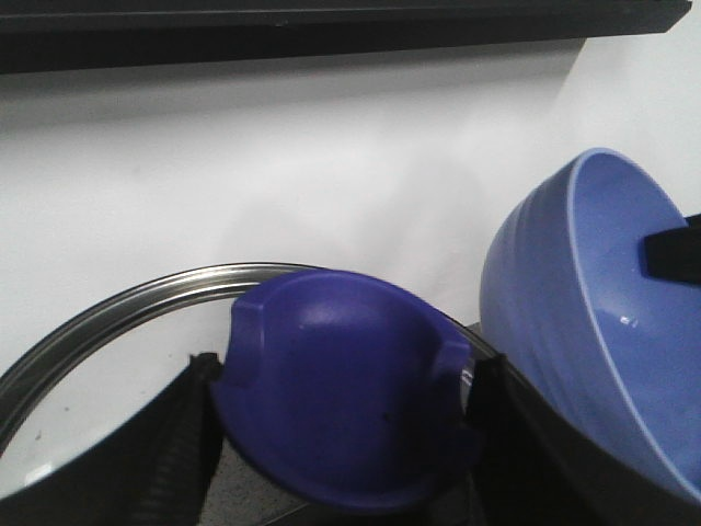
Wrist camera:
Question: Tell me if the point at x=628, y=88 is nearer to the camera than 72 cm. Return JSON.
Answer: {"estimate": true}

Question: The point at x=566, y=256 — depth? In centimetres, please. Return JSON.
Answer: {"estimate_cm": 19.5}

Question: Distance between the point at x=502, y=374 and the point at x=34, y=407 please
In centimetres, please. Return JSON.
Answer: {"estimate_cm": 13.3}

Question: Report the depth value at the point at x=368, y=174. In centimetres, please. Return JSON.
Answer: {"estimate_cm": 40.8}

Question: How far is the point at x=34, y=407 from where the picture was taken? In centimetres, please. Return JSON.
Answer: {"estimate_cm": 15.6}

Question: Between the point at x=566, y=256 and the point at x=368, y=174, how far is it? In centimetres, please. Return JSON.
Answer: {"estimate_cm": 22.9}

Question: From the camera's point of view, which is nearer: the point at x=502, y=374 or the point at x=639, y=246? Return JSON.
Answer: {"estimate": "point at x=502, y=374"}

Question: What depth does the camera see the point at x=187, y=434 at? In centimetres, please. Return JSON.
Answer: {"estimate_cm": 8.2}

